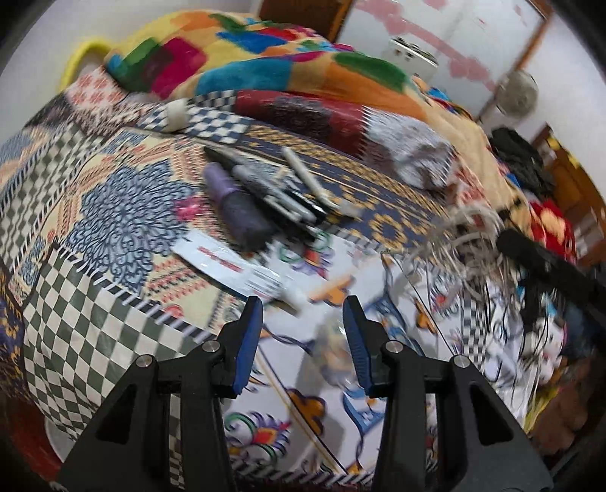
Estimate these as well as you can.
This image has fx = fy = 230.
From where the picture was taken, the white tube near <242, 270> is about 16.0 cm away.
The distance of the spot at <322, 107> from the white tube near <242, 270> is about 27.4 cm.
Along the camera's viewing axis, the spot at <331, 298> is 17.2 cm out.
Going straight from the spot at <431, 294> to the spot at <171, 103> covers 34.1 cm.
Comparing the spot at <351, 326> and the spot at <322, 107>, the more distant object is the spot at <322, 107>.
